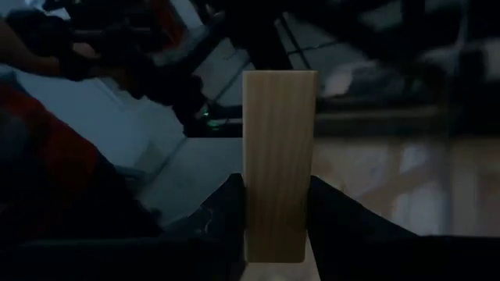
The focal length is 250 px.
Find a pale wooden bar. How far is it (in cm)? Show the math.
Position in the image: (279, 160)
Opposite edges: (279, 70), (279, 262)
Size in pixels = 262 - 70 = 192 px
Physical size ~ 7.2 cm
Depth = focal length * physical size / size in pixels = 250 * 7.2 / 192 = 9.4 cm
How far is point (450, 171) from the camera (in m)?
0.251
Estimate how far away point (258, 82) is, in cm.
8.5
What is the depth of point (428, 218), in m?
0.231
